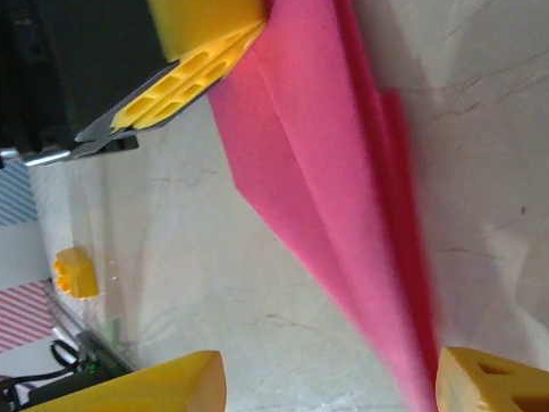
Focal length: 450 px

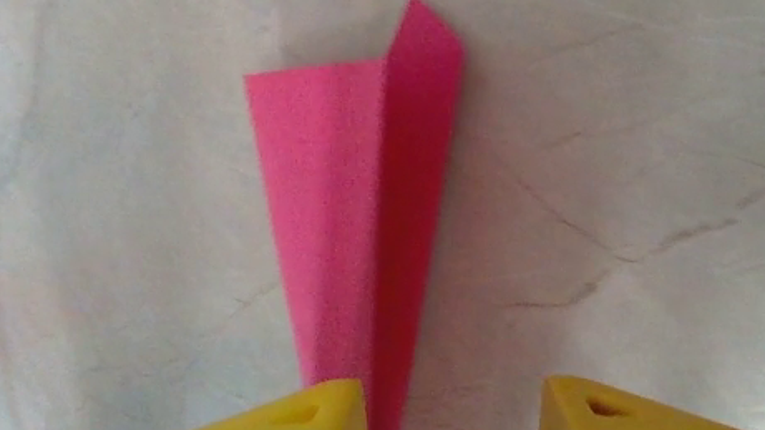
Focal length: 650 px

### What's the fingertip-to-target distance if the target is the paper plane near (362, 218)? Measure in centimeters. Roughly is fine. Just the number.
8

